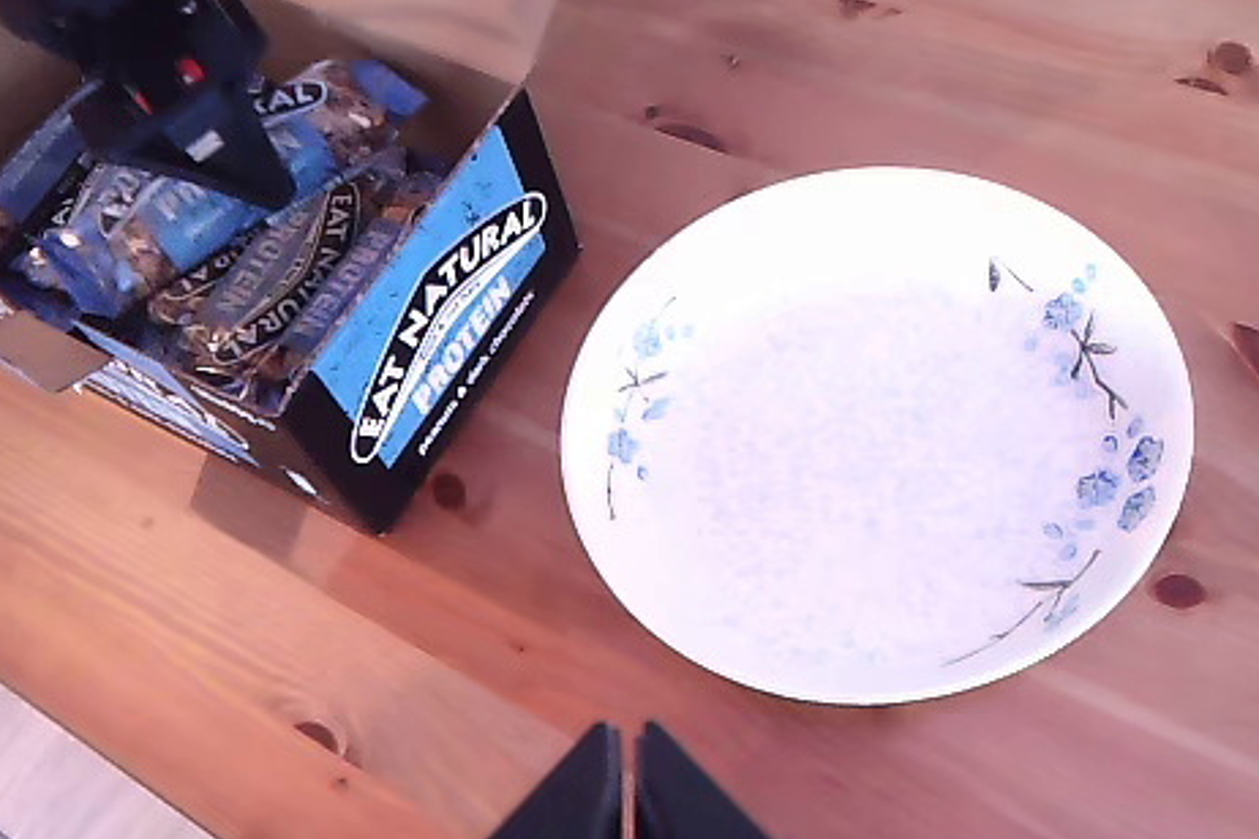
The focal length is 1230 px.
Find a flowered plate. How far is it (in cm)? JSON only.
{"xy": [876, 448], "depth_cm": 41.4}
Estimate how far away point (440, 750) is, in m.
0.406
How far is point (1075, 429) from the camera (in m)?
0.398
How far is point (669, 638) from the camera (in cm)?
36.7
